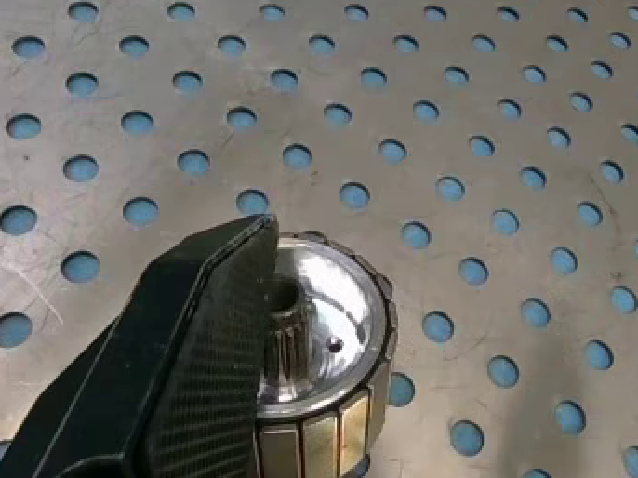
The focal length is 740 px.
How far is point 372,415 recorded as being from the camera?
4.81 inches

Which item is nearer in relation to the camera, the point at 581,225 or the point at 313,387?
the point at 313,387

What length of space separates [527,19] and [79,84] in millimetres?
116

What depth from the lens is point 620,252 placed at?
161 mm

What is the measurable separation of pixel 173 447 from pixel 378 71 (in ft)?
0.409

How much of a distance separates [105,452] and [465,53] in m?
0.147

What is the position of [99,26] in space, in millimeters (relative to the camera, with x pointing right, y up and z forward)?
(-50, 48, 168)

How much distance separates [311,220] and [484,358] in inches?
1.75

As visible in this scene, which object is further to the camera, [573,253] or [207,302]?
[573,253]

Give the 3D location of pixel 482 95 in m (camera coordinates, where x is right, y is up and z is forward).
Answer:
(0.041, 0.035, 0.177)

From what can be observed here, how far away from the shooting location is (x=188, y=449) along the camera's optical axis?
72mm

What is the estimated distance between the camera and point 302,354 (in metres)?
0.108

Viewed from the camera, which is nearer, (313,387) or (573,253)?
(313,387)

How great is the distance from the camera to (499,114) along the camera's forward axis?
17.5 cm

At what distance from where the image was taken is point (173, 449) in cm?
6.9

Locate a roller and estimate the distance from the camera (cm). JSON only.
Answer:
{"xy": [317, 365], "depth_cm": 11.1}

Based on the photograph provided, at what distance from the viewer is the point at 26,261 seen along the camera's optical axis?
5.58 inches

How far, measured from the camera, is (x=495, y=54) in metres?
0.184
